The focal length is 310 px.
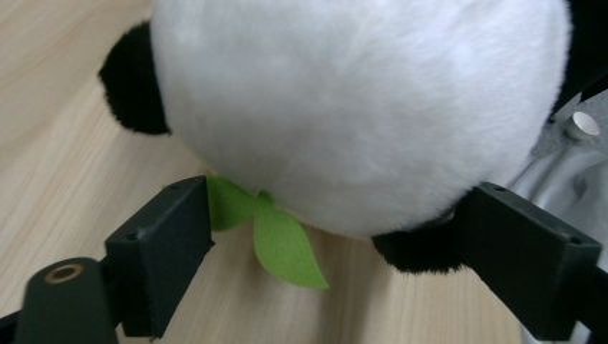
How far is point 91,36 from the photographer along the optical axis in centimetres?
16.8

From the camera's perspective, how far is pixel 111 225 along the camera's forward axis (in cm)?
12.8

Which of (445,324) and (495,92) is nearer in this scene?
(495,92)

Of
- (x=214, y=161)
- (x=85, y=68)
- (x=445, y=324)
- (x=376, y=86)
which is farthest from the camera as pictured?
(x=85, y=68)

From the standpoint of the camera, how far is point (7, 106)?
0.464ft

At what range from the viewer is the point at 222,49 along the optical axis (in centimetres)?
7.0

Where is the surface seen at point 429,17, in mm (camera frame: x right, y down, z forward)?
(25, -31, 63)

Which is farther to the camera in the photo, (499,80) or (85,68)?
(85,68)

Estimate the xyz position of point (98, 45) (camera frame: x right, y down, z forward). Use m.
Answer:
(-0.111, -0.069, 0.167)

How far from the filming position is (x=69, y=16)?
17.2 centimetres

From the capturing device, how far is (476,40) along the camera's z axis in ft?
0.21

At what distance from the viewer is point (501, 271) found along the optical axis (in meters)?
0.07

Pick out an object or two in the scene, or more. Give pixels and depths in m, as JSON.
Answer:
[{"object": "green felt leaf", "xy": [280, 240], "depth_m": 0.093}]

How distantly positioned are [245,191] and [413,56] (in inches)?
2.24

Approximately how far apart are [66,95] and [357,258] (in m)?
0.16

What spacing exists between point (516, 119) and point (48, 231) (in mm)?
165

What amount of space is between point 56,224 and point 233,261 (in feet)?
0.24

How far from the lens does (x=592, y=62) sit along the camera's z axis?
35.3 centimetres
